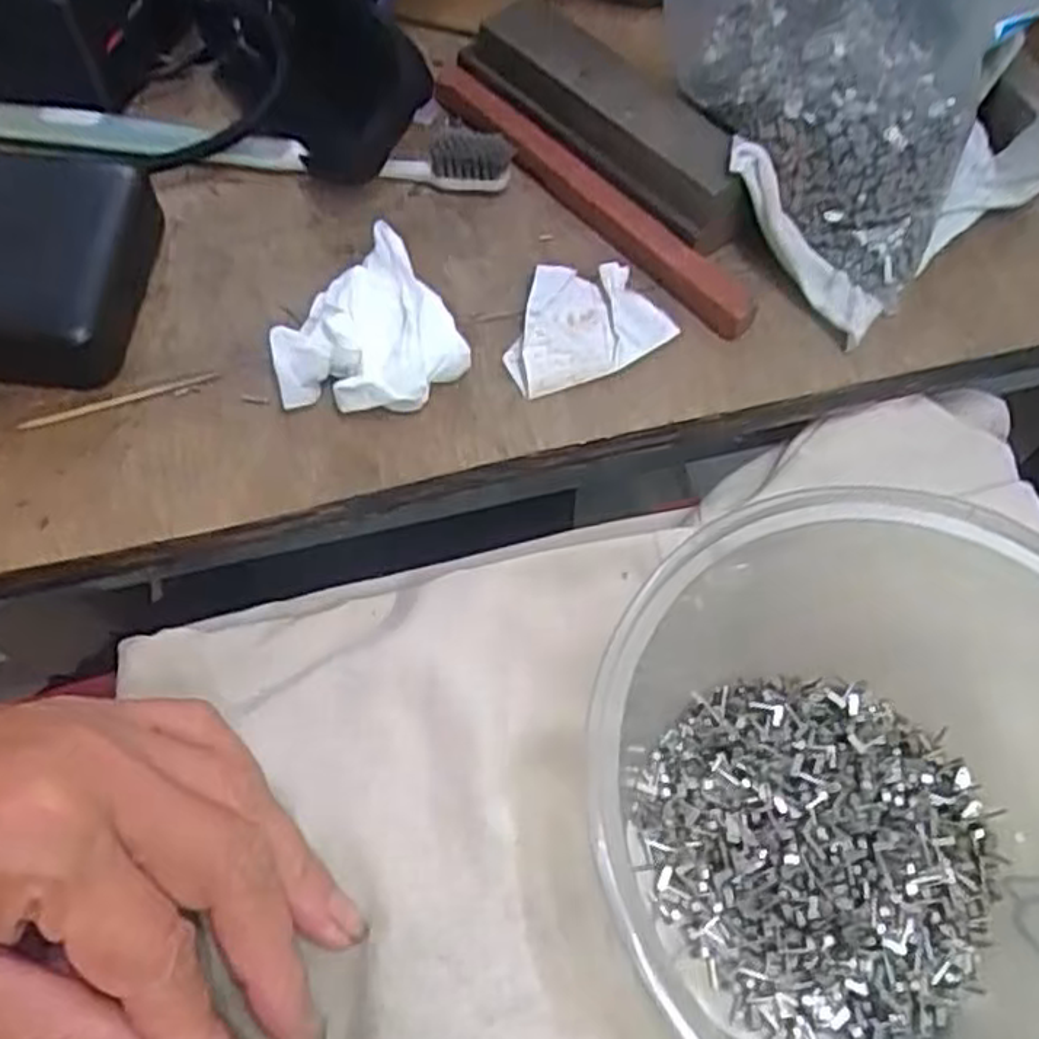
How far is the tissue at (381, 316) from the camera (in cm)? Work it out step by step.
Endpoints: (282, 407), (432, 289)
Physical size ~ 5.6 cm
Size in the image = sqrt((432 - 282)**2 + (407 - 289)**2) = 191 px
Focal length ~ 940 px
Depth = focal length * physical size / size in the image = 940 * 5.6 / 191 = 27.6 cm
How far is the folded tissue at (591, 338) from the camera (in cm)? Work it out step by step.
Endpoints: (521, 331), (680, 331)
Physical size ~ 5.0 cm
Size in the image = 680 - 521 = 159 px
Depth = focal length * physical size / size in the image = 940 * 5.0 / 159 = 29.6 cm
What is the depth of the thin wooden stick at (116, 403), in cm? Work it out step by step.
Endpoints: (16, 425), (219, 376)
Physical size ~ 6.2 cm
Size in the image = sqrt((219 - 16)**2 + (425 - 376)**2) = 209 px
Depth = focal length * physical size / size in the image = 940 * 6.2 / 209 = 27.9 cm
